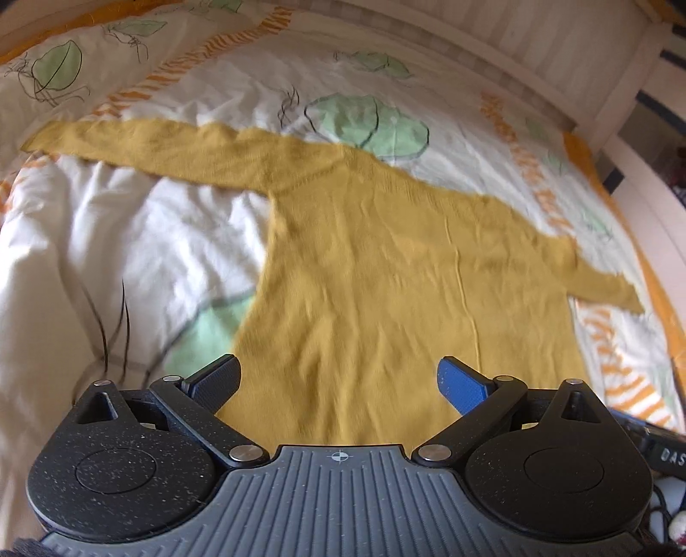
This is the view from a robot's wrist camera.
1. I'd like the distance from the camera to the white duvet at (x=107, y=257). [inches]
That's 8.3 inches.
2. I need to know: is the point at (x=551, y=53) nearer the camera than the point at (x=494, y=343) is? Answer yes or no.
no
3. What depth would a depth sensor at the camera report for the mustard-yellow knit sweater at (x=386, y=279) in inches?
The camera is 11.6 inches from the mustard-yellow knit sweater at (x=386, y=279).
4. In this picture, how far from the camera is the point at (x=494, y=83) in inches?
38.5 inches.
